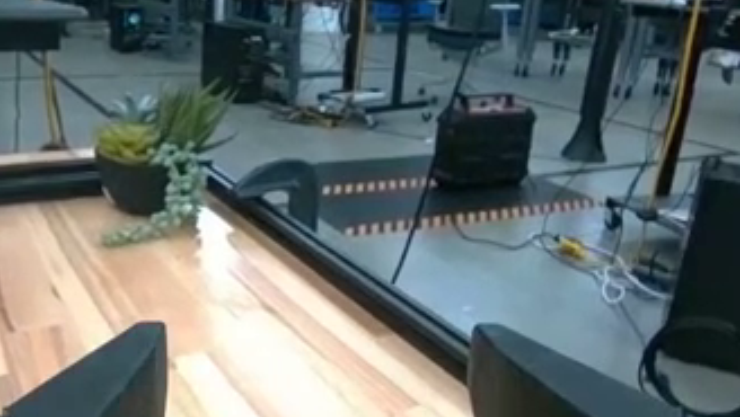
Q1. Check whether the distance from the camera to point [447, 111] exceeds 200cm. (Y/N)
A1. Y

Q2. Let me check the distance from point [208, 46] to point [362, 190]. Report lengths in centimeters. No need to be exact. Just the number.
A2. 208

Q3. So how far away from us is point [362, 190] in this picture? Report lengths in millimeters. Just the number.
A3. 3398

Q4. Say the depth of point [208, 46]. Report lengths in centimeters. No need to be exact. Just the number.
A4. 486

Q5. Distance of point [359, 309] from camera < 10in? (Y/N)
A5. N

